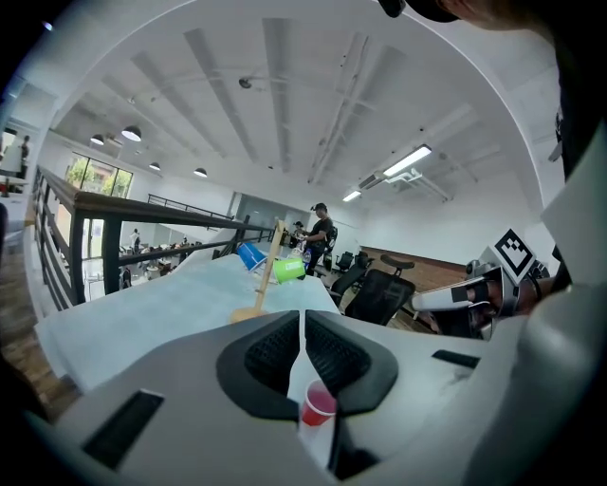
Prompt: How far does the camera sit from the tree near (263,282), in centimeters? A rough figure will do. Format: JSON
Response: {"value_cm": 42}

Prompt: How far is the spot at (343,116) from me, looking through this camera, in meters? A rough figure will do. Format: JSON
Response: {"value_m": 2.19}

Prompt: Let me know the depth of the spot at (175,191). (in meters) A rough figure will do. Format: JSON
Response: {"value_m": 5.02}

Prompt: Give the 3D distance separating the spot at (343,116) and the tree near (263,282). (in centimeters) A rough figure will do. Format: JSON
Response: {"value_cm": 318}

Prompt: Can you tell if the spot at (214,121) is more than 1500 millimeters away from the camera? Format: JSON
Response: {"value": true}

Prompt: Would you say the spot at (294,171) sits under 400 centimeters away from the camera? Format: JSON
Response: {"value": false}

